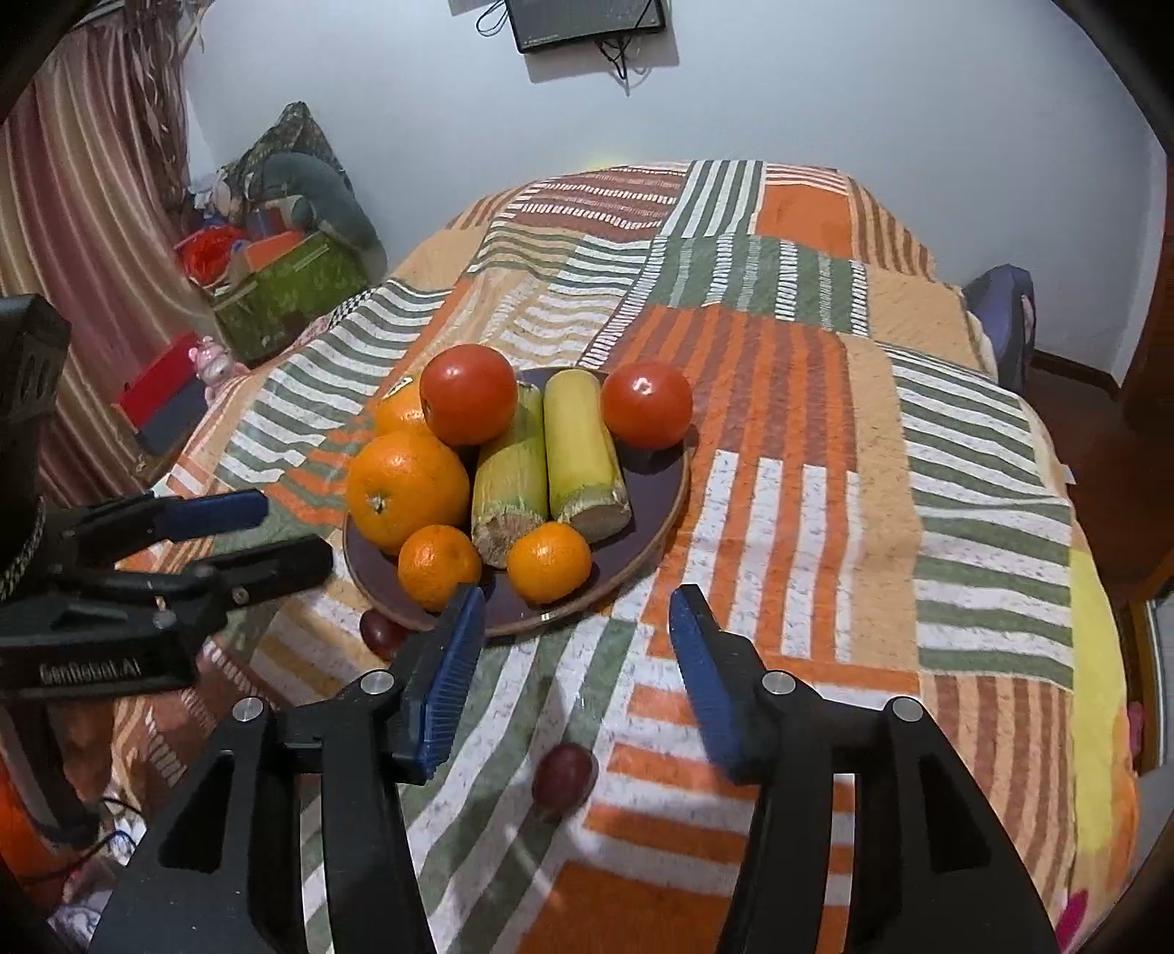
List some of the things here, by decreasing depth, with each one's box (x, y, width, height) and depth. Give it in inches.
- green box: [213, 233, 155, 134], 46.3 in
- pink plush toy: [189, 336, 60, 69], 28.5 in
- orange fruit: [374, 377, 57, 57], 9.3 in
- brown plate: [343, 368, 346, 269], 8.5 in
- red tomato: [601, 361, 92, 90], 8.1 in
- corn cob: [471, 383, 77, 186], 7.7 in
- red tomato: [420, 344, 97, 102], 7.7 in
- orange fruit: [346, 430, 124, 126], 7.6 in
- corn cob: [544, 369, 87, 174], 7.4 in
- dark red grape: [360, 609, 49, 52], 7.2 in
- orange fruit: [398, 525, 83, 88], 7.0 in
- orange fruit: [506, 522, 86, 83], 6.6 in
- dark red grape: [532, 743, 66, 79], 5.0 in

